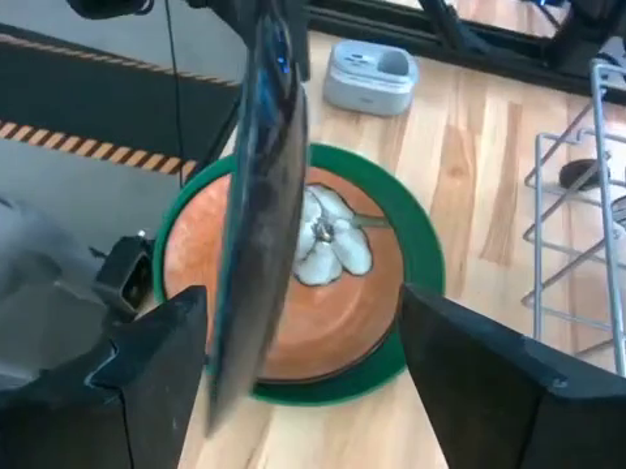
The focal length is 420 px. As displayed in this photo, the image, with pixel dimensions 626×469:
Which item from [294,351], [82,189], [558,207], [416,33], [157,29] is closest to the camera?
[294,351]

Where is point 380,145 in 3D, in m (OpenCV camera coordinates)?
(0.075, -0.102, 0.492)

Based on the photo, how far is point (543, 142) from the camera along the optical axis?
1.704 ft

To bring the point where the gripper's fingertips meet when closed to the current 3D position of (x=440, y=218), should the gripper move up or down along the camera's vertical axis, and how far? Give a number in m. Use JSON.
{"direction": "up", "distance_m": 0.034}

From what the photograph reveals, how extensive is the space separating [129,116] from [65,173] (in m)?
0.321

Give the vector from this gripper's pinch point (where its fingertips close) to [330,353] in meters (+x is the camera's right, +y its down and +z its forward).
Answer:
(0.012, 0.078, 0.234)

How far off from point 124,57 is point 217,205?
1607 mm

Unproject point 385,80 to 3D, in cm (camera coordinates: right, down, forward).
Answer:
(7.9, -17.0, 47.4)

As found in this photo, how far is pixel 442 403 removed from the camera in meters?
0.088

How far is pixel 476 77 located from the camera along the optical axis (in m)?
0.568

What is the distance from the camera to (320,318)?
0.364 metres

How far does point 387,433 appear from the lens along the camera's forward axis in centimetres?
33.9

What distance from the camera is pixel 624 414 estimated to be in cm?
4.9

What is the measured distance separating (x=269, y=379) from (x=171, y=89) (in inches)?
61.03

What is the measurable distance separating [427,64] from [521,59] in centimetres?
11.7

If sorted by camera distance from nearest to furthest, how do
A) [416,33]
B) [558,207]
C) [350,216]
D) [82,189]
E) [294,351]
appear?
1. [294,351]
2. [350,216]
3. [558,207]
4. [416,33]
5. [82,189]

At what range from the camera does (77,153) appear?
1.405 meters

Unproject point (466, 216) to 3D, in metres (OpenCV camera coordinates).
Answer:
(0.157, -0.018, 0.454)

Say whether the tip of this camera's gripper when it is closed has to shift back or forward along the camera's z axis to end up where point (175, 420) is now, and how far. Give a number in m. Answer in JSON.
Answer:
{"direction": "back", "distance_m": 0.030}

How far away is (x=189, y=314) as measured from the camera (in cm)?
8.7

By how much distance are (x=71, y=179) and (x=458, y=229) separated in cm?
132.6

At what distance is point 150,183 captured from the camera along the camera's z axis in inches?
54.45

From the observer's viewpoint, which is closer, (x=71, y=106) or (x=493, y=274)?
(x=493, y=274)

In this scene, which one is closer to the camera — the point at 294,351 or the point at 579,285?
the point at 294,351

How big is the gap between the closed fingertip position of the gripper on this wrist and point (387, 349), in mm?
251

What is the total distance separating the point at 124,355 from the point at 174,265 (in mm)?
312
